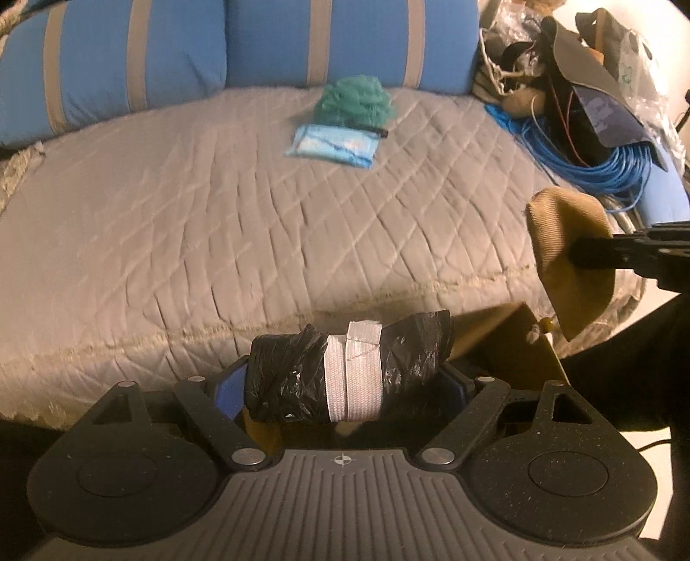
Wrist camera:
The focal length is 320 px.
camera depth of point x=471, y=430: 6.4 centimetres
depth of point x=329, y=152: 40.1 centimetres
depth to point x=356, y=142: 41.2 centimetres
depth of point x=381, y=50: 53.3 centimetres
